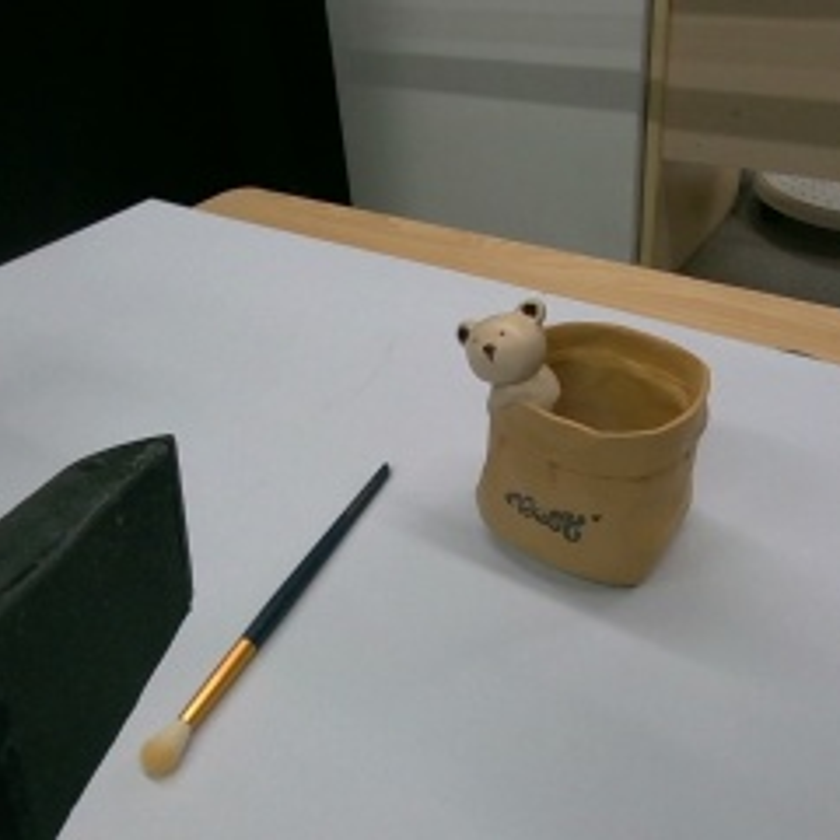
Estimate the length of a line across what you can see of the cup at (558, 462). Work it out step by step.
Real size ≈ 9.3 cm
Opposite edges: (531, 555), (600, 324)
Apparent size = sqrt((600 - 531)^2 + (555 - 324)^2) = 241 px
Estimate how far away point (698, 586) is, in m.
0.286
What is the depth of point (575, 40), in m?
1.441
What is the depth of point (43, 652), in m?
0.064
